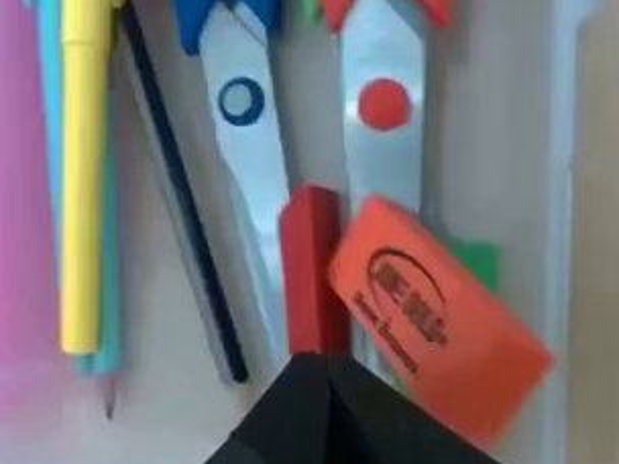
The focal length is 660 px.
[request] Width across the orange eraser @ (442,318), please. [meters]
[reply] 0.021 m
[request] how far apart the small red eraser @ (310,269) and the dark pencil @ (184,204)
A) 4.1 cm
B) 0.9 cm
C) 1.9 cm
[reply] A)
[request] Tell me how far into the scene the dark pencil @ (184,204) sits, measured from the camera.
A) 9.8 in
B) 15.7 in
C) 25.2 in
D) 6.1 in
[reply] D)
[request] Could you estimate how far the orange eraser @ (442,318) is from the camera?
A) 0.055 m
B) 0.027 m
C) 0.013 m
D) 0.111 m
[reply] D)
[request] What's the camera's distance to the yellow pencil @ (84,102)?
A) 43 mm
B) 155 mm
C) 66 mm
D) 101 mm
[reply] B)
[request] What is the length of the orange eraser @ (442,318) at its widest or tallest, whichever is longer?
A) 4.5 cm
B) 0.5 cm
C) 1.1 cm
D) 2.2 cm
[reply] A)
